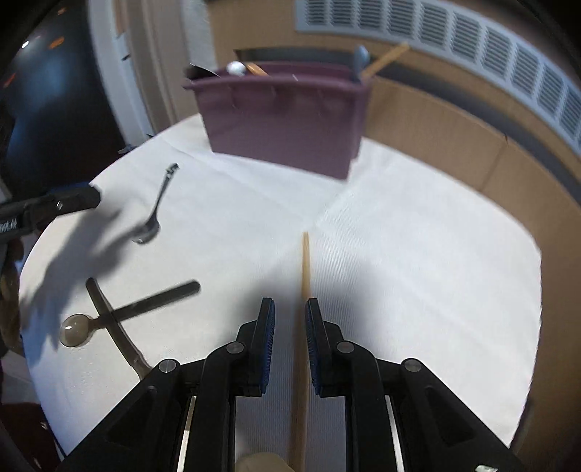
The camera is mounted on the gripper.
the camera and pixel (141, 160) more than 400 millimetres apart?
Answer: Nope
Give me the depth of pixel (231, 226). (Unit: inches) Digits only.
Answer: 7.4
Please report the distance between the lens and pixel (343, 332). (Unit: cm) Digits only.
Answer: 13.4
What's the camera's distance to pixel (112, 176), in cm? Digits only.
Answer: 24.9
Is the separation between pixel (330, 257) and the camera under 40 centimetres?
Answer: Yep
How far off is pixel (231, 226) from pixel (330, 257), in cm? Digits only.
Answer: 8.7
